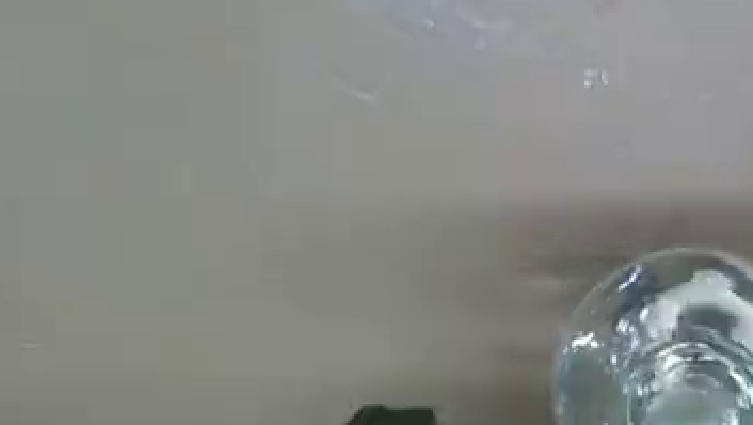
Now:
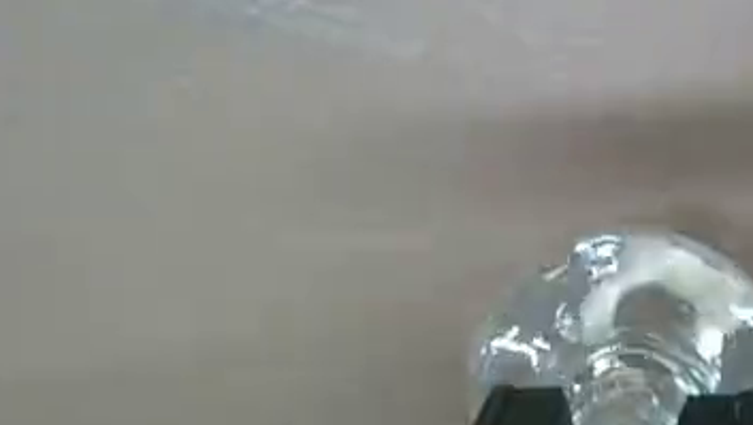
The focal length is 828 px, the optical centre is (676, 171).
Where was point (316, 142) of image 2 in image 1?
[506, 168]
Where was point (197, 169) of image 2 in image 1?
[382, 188]
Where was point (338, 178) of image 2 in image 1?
[523, 207]
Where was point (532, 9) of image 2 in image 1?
[736, 52]
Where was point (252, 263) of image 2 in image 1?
[424, 289]
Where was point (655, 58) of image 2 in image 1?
out of view
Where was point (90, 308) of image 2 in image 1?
[251, 324]
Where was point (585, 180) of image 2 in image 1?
out of view
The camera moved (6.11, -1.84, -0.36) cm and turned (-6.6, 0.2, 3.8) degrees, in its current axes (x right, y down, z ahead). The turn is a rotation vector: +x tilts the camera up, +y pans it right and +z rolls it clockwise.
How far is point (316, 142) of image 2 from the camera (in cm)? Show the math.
Same point in image 1: (506, 168)
Lens distortion: small
Without the rotation = (506, 168) rotated by (6.6, -0.2, -3.8) degrees = (499, 84)
Shift in x = 499 − 316 = 183 px
Pixels from centre = 499 − 676 = -177 px
Depth = (focal length × move right − pixels from centre × move ahead) ÷ shift = (828 × 6.11 − (-177) × (-0.36)) ÷ 183 = (5059.08 − 63.72) ÷ 183 = 4995.36 ÷ 183 = 27.3 cm
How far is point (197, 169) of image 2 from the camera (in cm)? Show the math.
Same point in image 1: (382, 188)
Lens distortion: small
Without the rotation = (382, 188) rotated by (6.6, -0.2, -3.8) degrees = (376, 112)
Shift in x = 376 − 197 = 179 px
Pixels from centre = 376 − 676 = -300 px
Depth = (focal length × move right − pixels from centre × move ahead) ÷ shift = (828 × 6.11 − (-300) × (-0.36)) ÷ 179 = (5059.08 − 108) ÷ 179 = 4951.08 ÷ 179 = 27.7 cm
